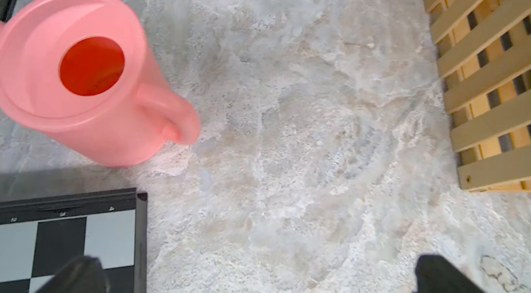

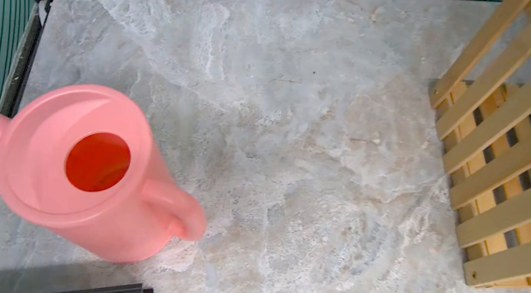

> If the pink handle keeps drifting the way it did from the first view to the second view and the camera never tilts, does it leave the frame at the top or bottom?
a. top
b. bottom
b
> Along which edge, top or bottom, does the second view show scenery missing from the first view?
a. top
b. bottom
a
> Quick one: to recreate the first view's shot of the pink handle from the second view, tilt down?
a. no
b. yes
b
